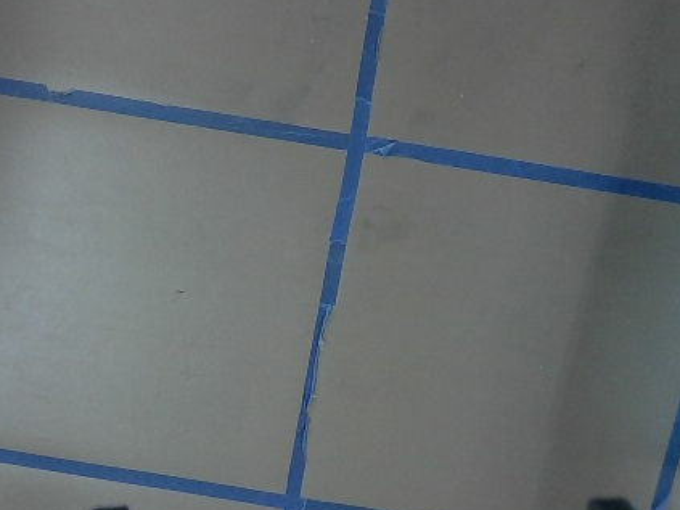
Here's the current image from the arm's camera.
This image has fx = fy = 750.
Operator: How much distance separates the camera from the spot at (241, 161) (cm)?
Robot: About 45.8 cm from the camera.
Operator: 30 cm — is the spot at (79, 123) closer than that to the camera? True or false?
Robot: false
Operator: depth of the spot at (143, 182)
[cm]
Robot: About 45.8 cm from the camera.
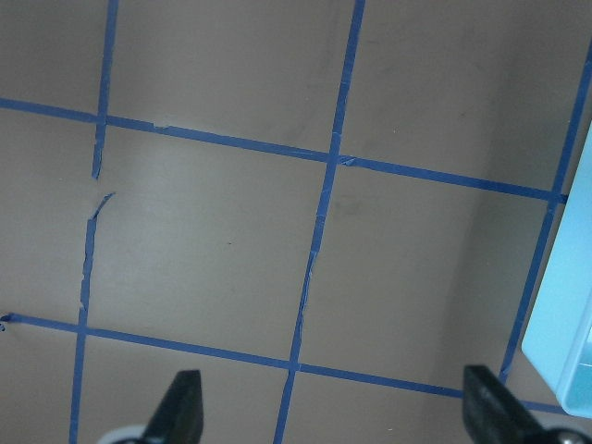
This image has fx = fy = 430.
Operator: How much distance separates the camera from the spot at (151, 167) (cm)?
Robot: About 46.1 cm from the camera.
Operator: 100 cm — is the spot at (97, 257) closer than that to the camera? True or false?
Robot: true
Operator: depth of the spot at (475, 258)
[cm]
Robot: About 46.9 cm from the camera.
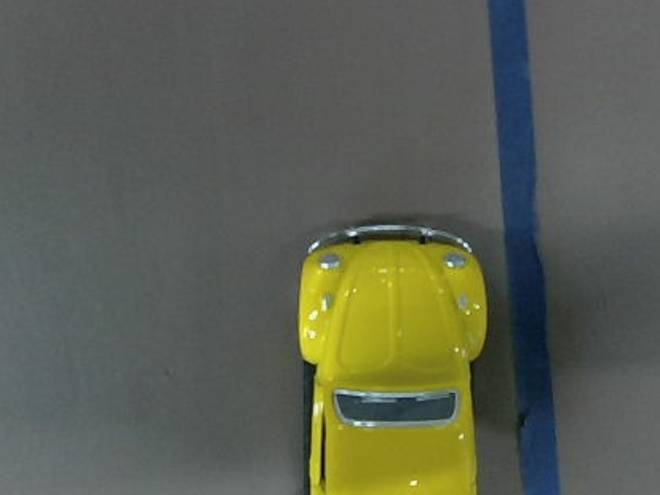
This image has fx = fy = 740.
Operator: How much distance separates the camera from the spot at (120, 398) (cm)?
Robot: About 20.8 cm from the camera.
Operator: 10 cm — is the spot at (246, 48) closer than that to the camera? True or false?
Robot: false
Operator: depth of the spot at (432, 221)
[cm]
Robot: About 20.5 cm from the camera.
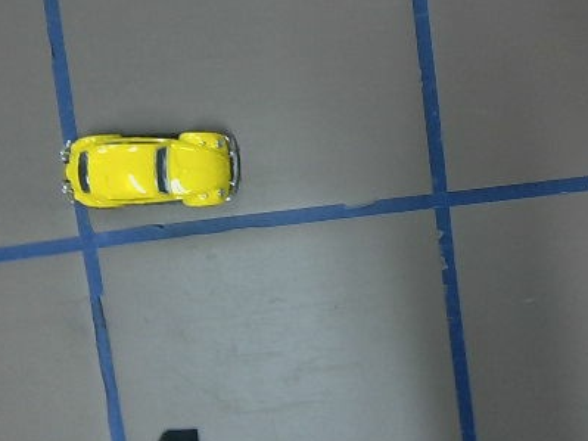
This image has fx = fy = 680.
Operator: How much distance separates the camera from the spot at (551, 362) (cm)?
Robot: About 45.6 cm from the camera.
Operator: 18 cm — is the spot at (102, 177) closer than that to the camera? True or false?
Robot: false
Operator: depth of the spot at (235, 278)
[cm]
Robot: About 47.2 cm from the camera.
